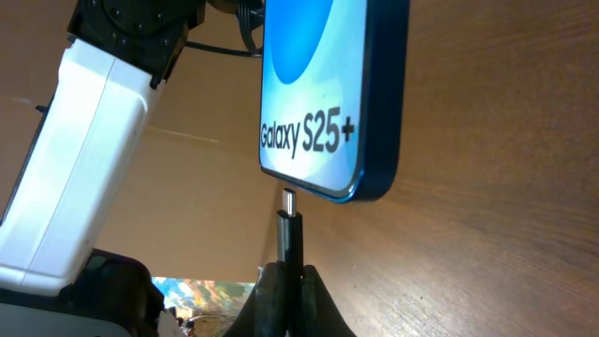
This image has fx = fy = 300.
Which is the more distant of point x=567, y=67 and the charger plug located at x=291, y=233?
point x=567, y=67
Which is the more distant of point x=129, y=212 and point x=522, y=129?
point x=129, y=212
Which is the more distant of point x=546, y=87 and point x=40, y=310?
point x=546, y=87
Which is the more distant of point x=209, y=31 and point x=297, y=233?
point x=209, y=31
